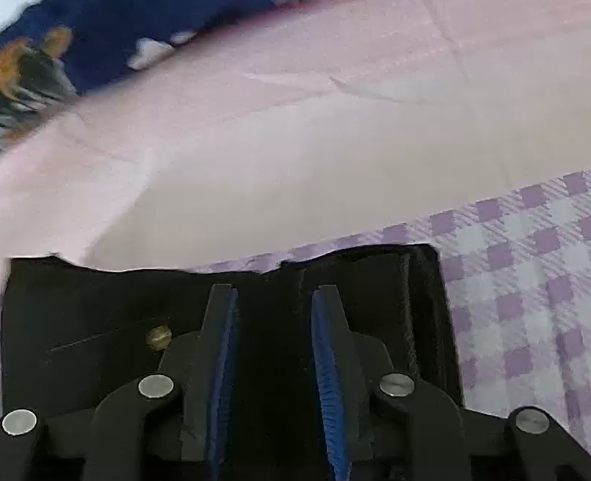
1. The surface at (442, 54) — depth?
28.2 cm
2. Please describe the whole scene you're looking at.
A black garment with a small gold-coloured button lies close to my gripper, whose dark fingers have blue inner edges. Under and around it is fabric, pale pink in one part and purple and white checked in another. A dark blue patterned fabric shows in the top left corner.
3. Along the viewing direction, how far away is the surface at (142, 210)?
31.2 cm
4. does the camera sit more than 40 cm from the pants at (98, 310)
no
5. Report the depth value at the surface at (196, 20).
36.1 cm
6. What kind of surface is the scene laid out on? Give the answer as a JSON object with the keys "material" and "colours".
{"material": "fabric", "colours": ["pale pink", "purple", "white"]}
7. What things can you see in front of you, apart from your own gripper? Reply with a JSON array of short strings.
["black garment", "purple and white checked fabric", "pale pink fabric", "dark blue patterned fabric"]
